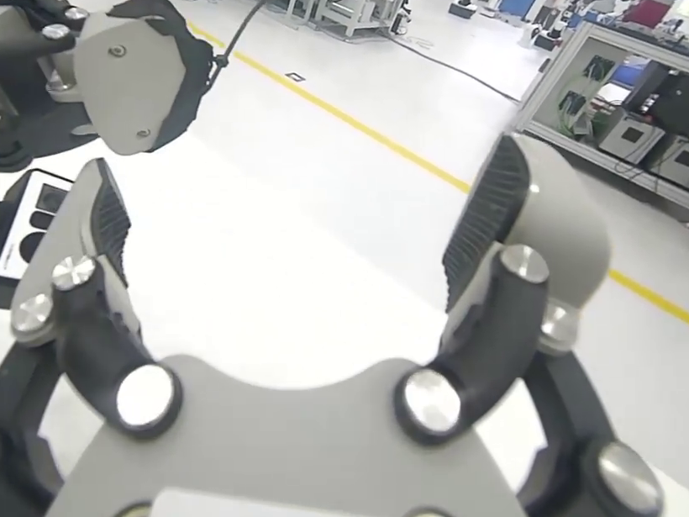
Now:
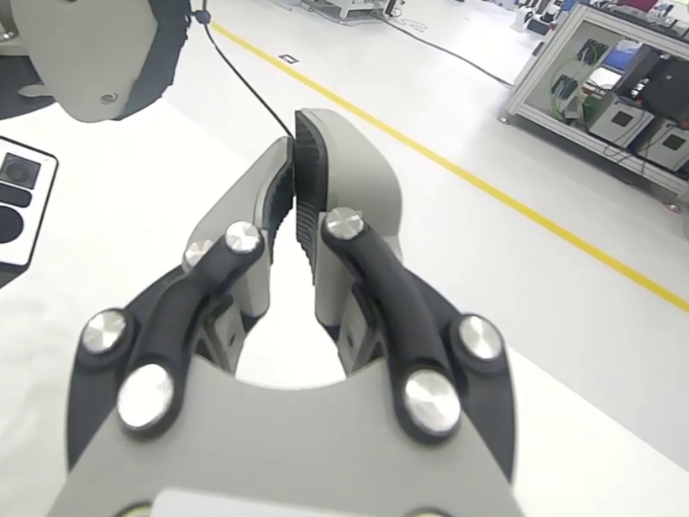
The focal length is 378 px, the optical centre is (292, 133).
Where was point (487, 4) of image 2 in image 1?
[493, 21]
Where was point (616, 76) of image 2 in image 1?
[625, 92]
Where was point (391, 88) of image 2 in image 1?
[397, 106]
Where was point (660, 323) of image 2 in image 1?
[677, 345]
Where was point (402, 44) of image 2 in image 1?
[408, 61]
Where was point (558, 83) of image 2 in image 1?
[565, 99]
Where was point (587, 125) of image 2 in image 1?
[597, 141]
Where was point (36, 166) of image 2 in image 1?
[64, 193]
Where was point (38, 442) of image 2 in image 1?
[60, 453]
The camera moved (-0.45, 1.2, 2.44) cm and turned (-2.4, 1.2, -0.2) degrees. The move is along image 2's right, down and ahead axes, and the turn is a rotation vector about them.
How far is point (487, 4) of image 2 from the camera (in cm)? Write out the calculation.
Same point in image 1: (493, 21)
Lens distortion: small
Corrected for the turn = (493, 21) rotated by (2.4, -1.2, 0.2) degrees = (486, 6)
Parallax in y = 6 - 4 = 2 px, too small to triangulate
Depth by eye ≈ 634.0 cm
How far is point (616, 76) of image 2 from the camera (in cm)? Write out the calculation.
Same point in image 1: (625, 92)
Lens distortion: small
Corrected for the turn = (625, 92) rotated by (2.4, -1.2, 0.2) degrees = (613, 78)
Parallax in x = 613 - 616 = -3 px, too small to triangulate
Depth by eye ≈ 303.0 cm
